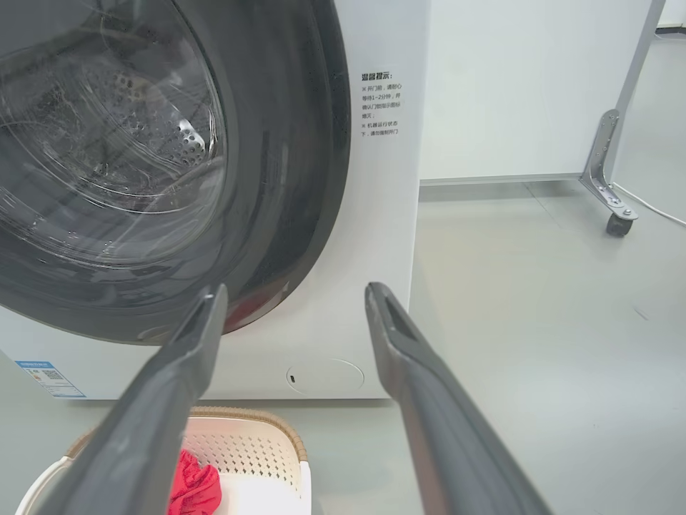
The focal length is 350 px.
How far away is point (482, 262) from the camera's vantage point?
829 millimetres

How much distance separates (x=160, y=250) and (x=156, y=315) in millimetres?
72

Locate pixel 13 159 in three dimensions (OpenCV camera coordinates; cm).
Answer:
(-34.5, -10.4, 34.1)

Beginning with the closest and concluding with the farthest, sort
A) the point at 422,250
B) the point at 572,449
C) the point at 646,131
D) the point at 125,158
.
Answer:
the point at 125,158 → the point at 572,449 → the point at 422,250 → the point at 646,131

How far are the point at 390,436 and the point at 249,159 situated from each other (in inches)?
17.17

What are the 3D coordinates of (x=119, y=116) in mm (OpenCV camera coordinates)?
(-213, -135, 327)

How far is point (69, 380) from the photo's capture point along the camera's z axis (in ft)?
1.657

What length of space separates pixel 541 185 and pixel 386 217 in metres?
0.933

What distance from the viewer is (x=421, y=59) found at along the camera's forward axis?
0.276 meters

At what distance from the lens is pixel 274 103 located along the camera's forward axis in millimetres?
268

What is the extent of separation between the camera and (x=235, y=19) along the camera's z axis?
238mm

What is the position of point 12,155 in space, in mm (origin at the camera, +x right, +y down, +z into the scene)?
(-344, -108, 338)

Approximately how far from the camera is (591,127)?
0.894 meters

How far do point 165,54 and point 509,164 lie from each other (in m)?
0.855

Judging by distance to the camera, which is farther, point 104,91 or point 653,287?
point 653,287

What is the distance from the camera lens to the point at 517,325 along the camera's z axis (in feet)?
2.207

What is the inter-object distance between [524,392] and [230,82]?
0.581 m

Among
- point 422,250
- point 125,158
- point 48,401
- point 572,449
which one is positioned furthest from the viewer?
point 422,250

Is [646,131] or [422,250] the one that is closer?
[422,250]

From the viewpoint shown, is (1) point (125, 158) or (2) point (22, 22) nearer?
(2) point (22, 22)

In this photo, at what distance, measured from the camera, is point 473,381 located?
583 mm

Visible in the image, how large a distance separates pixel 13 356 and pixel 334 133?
586mm

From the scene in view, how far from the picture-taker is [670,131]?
1326mm
